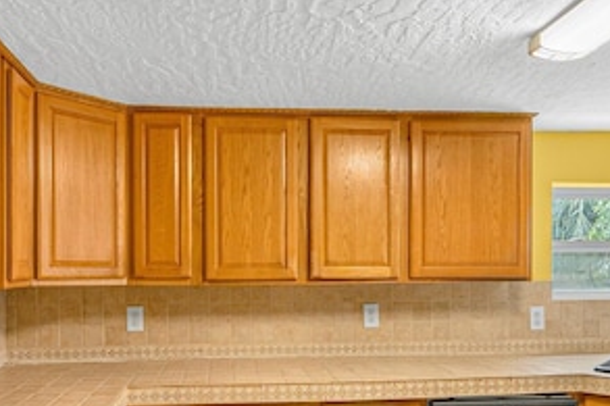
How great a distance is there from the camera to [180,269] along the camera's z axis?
2.70 meters

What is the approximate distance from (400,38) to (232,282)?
128cm

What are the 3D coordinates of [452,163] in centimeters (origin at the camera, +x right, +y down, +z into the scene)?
(69, -17, 291)

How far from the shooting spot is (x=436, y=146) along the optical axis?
2.91 m

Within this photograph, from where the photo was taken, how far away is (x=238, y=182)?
2779 millimetres

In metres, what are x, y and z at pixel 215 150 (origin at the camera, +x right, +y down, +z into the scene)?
(-0.40, -0.22, 2.78)

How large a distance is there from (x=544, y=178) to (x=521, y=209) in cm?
45

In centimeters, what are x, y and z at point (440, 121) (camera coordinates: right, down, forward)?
(63, -36, 292)

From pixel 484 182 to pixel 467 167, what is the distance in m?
0.10

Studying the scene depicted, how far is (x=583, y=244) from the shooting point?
328cm

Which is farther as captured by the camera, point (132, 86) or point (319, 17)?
point (132, 86)

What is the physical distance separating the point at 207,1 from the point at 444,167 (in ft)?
4.92

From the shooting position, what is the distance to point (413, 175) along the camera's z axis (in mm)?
2882

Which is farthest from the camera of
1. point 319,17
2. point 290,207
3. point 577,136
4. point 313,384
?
point 577,136

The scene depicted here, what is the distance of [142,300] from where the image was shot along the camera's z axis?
9.59 ft

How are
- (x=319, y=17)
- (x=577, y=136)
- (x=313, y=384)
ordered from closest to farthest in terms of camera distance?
(x=319, y=17)
(x=313, y=384)
(x=577, y=136)

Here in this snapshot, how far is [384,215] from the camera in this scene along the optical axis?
112 inches

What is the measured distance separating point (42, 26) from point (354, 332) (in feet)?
6.29

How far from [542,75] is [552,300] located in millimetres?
1276

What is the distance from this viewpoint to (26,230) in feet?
7.47

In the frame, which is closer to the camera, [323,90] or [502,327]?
[323,90]

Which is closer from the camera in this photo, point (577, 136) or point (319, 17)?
point (319, 17)

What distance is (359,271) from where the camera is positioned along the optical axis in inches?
110
